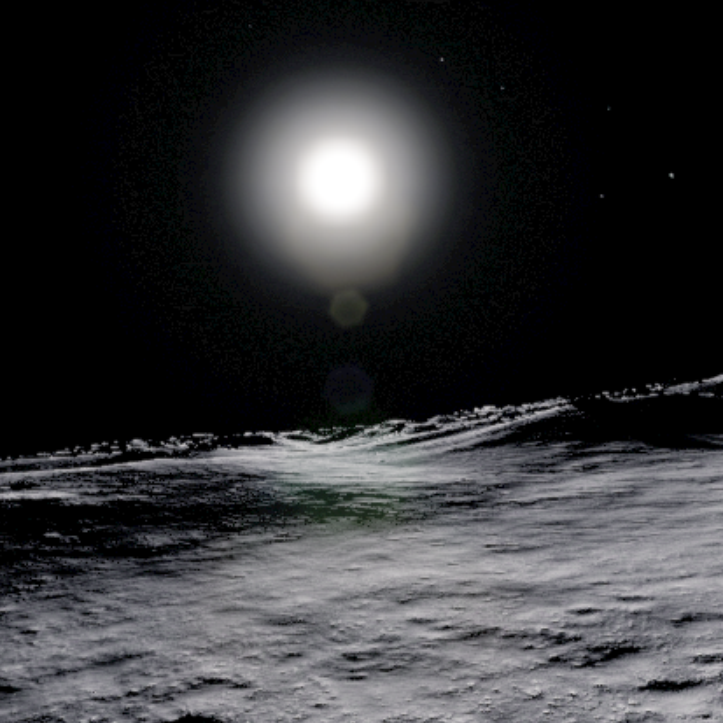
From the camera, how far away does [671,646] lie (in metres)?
7.65

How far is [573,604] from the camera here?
961cm

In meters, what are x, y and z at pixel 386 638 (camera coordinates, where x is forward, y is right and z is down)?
(9.25, 0.38, 4.53)

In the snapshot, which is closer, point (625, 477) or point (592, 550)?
point (592, 550)

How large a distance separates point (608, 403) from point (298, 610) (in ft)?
111

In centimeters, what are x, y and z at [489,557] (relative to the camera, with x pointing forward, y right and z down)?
(1306, 291, 455)

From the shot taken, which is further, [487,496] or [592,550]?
[487,496]

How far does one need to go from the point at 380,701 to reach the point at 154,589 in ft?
26.7

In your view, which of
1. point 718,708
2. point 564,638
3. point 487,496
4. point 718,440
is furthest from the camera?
point 718,440

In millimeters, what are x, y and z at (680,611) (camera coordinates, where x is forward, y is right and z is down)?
(8712, 4806, 3820)

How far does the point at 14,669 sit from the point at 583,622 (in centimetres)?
942

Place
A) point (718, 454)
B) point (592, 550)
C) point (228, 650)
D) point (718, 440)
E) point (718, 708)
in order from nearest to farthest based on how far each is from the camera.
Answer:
point (718, 708) → point (228, 650) → point (592, 550) → point (718, 454) → point (718, 440)

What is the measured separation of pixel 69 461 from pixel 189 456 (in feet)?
31.5

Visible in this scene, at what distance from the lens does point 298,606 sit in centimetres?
1118

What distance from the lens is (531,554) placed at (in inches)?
511

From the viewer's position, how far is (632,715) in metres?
6.17

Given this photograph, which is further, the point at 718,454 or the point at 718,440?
the point at 718,440

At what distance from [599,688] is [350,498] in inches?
587

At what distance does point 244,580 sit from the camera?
43.8 feet

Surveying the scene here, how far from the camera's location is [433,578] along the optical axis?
1201 cm

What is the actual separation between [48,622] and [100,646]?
2.54 meters

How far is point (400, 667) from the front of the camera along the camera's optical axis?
26.5 feet

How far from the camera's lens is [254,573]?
45.4ft
